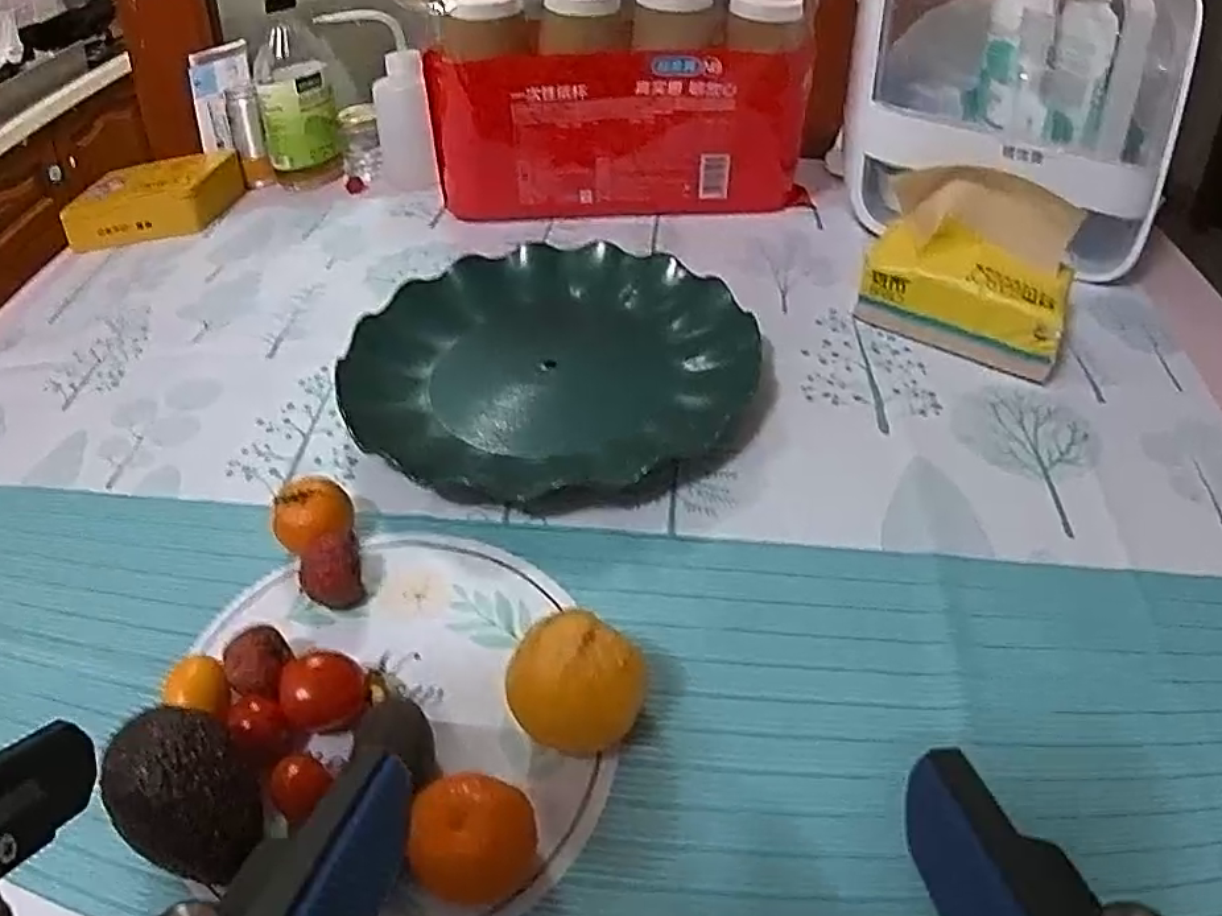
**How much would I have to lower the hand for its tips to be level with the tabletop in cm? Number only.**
16.1

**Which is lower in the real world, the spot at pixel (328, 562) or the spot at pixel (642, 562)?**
spot at pixel (642, 562)

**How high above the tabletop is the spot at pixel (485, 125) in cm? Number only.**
8.9

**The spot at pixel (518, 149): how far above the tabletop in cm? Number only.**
6.6

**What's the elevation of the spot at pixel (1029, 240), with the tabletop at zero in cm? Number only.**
7.5

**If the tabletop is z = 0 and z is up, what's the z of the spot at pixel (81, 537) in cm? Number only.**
0.0

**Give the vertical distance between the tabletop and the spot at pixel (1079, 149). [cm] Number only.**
11.4

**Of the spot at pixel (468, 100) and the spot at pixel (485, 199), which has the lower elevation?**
spot at pixel (485, 199)

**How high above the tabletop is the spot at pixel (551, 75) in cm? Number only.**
12.7

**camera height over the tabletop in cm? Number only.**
28.2

